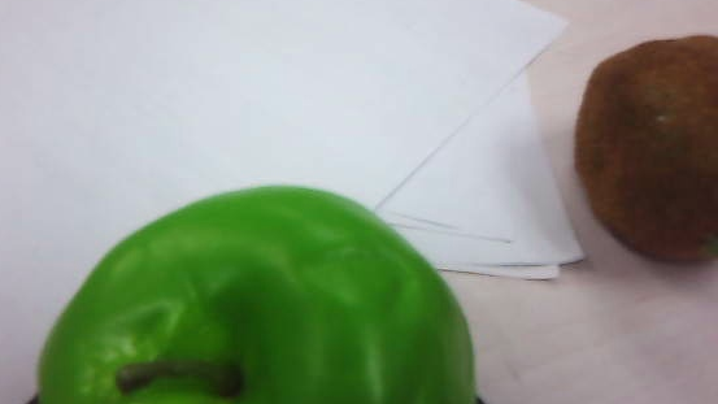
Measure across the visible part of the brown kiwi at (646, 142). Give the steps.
Real span ~ 6.1 cm
Opposite edges: (646, 43), (646, 253)
Span in the image = 253 - 43 = 210 px
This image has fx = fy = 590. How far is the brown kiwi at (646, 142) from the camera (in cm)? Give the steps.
Distance from the camera = focal length * real span / span in the image = 590 * 6.1 / 210 = 17.1 cm
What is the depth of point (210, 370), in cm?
8.4
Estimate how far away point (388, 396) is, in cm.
8.0
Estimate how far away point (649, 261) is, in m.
0.178
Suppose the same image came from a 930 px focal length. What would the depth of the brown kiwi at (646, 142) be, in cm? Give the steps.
Distance from the camera = focal length * real span / span in the image = 930 * 6.1 / 210 = 27.0 cm
